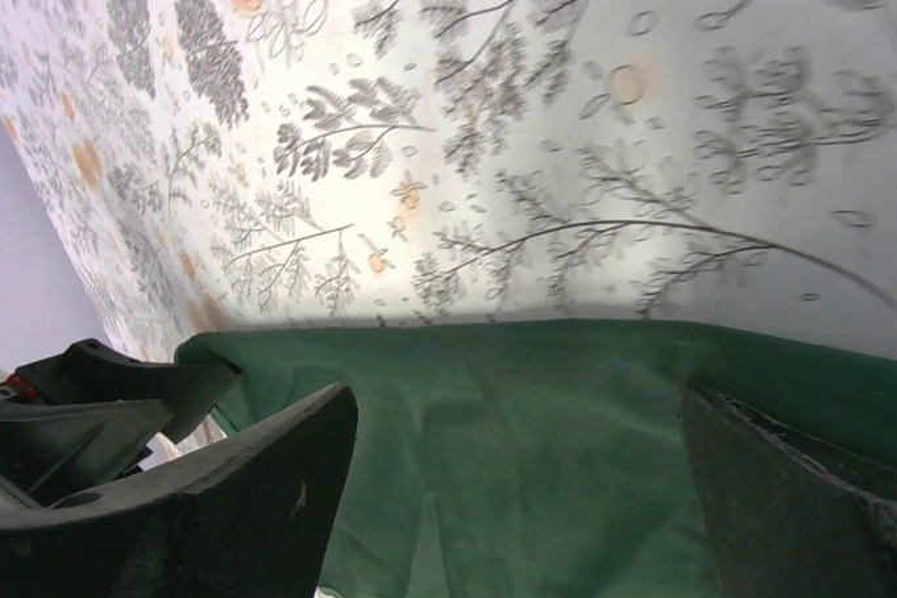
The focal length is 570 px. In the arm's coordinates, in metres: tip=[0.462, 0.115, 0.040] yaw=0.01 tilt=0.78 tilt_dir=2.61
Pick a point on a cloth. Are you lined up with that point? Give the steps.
Cloth: at (520, 519)
Spot straight below the gripper: (588, 343)
Gap right in the image ~ -0.028 m
Gap up in the image ~ -0.096 m
Image right, in the arm's axes = (cos(yaw), sin(yaw)) = (cos(0.01), sin(0.01)) = (1.000, 0.010)
Image up, in the arm's axes = (-sin(yaw), cos(yaw)) = (-0.010, 1.000)
Move = gap right * image right + gap up * image up = -0.028 * (1.000, 0.010) + (-0.096) * (-0.010, 1.000) = (-0.027, -0.096) m
New position = tip + move = (0.462, 0.115) + (-0.027, -0.096) = (0.435, 0.019) m
Distance to move = sqrt((-0.027)**2 + (-0.096)**2) = 0.100 m
Lined up (within 0.02 m)? 0.100 >= 0.02, so no
